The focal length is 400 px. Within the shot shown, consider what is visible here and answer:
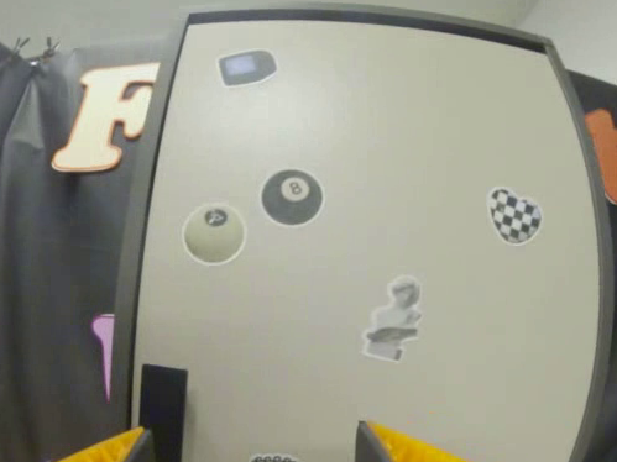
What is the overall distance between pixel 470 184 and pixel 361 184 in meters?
0.081

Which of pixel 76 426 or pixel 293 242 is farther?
pixel 76 426

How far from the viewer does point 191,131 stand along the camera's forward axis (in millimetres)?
284

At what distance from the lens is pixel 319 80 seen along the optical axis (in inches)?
11.76

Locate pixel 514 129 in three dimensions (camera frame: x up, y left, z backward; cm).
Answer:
(9.9, -17.0, -29.3)

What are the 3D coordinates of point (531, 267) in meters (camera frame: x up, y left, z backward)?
(-0.025, -0.161, -0.261)

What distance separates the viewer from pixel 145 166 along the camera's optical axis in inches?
10.96

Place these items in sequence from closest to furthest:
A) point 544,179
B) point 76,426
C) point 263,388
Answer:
point 263,388 < point 544,179 < point 76,426

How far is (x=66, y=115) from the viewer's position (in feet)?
2.567

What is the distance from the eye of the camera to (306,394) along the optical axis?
0.230 meters

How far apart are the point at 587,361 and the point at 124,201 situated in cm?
77.3

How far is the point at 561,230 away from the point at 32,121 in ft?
3.383

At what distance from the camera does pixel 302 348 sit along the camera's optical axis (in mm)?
239

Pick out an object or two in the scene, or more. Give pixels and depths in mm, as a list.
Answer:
- cabinet door (372, 305): 248 mm

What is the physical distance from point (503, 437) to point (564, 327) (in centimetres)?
10.1

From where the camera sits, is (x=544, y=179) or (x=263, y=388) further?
(x=544, y=179)

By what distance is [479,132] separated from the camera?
0.290 meters

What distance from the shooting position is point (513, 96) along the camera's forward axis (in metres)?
0.304
